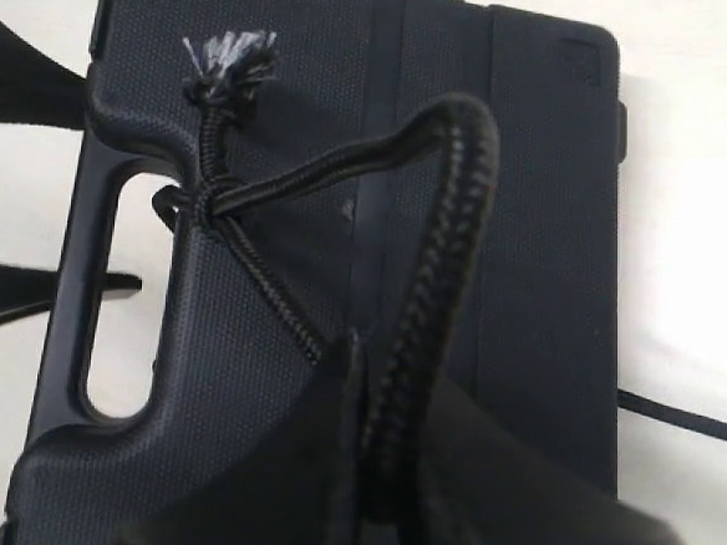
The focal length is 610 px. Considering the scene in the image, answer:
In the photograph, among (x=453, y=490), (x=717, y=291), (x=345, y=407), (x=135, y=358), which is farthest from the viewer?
(x=135, y=358)

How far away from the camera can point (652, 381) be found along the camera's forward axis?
278 mm

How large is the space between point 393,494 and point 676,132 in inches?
10.47

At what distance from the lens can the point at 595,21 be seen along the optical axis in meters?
0.317

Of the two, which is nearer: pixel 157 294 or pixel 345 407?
pixel 345 407

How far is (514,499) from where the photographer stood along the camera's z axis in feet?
0.207

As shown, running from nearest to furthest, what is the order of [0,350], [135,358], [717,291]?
[717,291]
[135,358]
[0,350]

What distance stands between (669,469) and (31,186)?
488 millimetres

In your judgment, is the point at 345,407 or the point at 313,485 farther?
the point at 345,407

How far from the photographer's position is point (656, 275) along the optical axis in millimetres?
284

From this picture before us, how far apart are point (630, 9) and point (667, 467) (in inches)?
8.66

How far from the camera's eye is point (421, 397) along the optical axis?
8.3 cm

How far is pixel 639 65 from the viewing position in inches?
11.93

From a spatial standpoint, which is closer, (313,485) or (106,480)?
(313,485)

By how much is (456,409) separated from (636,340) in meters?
0.225

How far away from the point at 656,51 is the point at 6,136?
507 millimetres

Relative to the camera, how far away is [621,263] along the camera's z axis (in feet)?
0.956

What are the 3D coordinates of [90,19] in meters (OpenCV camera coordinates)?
(-0.229, -0.213, 0.505)

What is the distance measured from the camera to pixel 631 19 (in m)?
0.309

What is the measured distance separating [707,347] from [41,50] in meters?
0.548

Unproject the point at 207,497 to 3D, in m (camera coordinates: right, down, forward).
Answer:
(-0.016, 0.024, 0.066)

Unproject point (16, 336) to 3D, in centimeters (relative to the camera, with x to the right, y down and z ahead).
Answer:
(-26.6, 4.9, 47.5)

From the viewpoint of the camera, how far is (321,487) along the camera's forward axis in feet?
0.220
